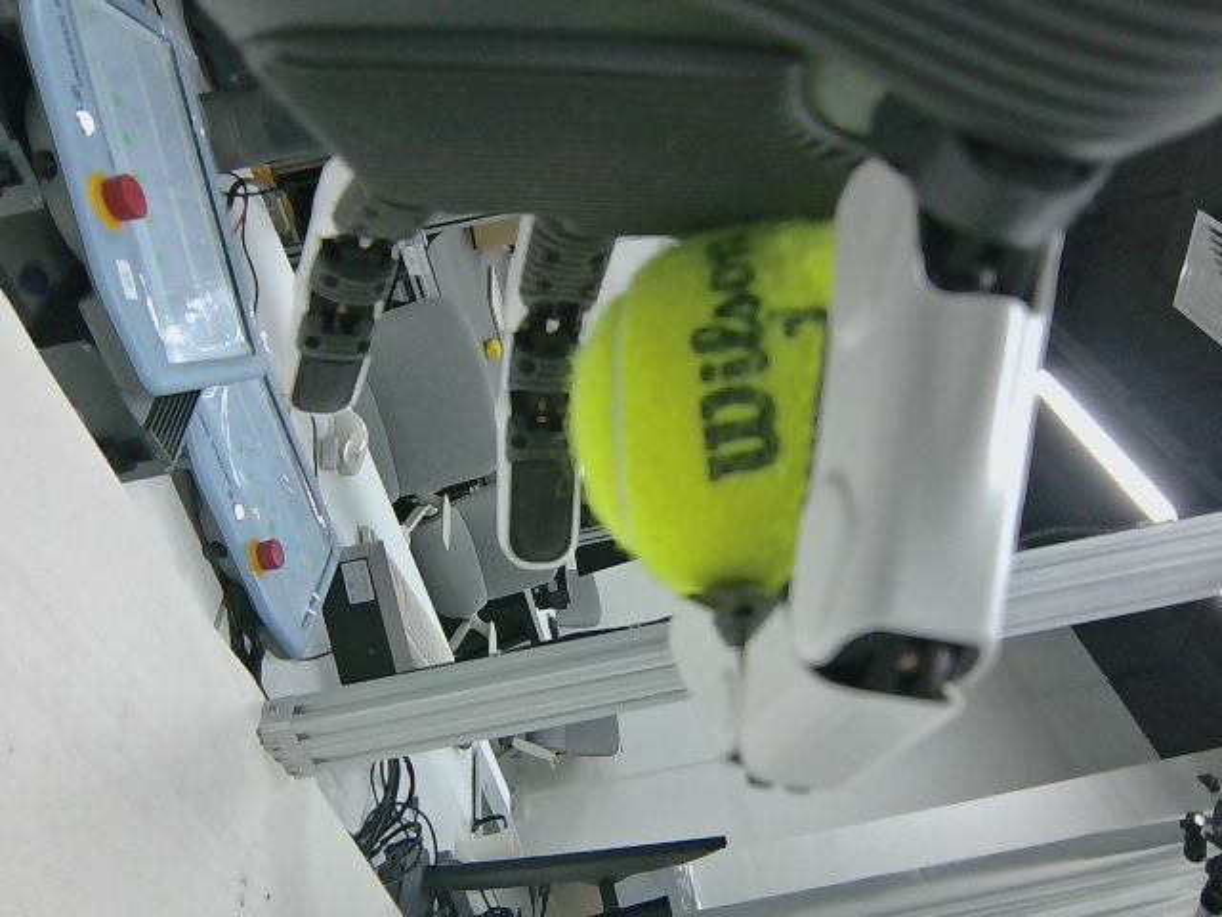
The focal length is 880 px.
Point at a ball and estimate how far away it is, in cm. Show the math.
Pixel: (715, 409)
Edge pixels: (671, 589), (713, 231)
Apparent span = √((713 − 671)² + (589 − 231)²) = 360 px
Actual span ≈ 4.6 cm
Distance = focal length × actual span ÷ apparent span = 880 × 4.6 ÷ 360 = 11.2 cm
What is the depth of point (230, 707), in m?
0.606
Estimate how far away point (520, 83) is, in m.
0.083
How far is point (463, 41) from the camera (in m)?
0.080
